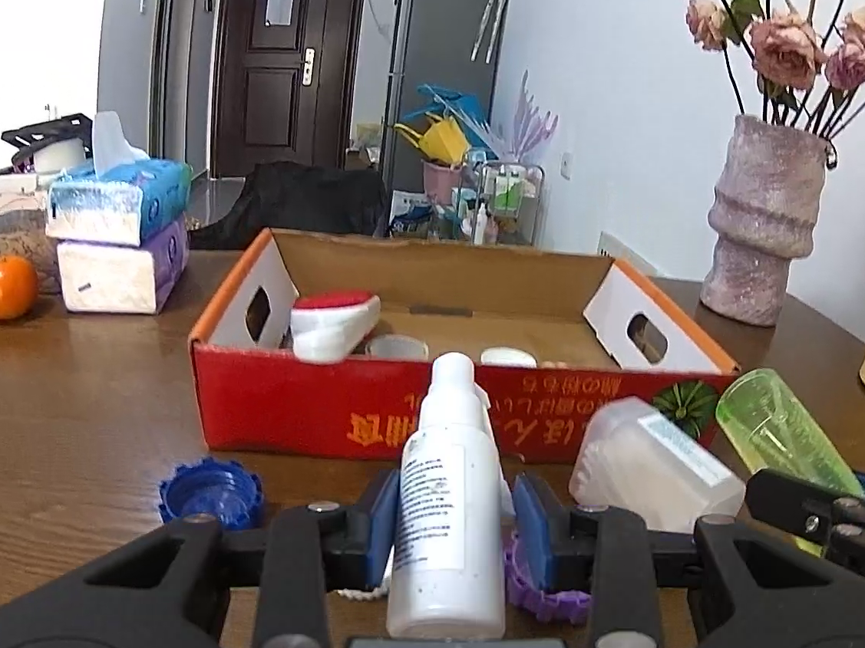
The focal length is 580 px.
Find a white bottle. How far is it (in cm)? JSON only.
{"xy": [449, 544], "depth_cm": 12.0}
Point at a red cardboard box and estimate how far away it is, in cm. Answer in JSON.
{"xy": [326, 413], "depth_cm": 31.2}
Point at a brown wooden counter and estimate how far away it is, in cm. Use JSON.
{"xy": [42, 429], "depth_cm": 30.1}
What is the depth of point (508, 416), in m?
0.33
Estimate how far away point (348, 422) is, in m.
0.32
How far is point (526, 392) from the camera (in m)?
0.32
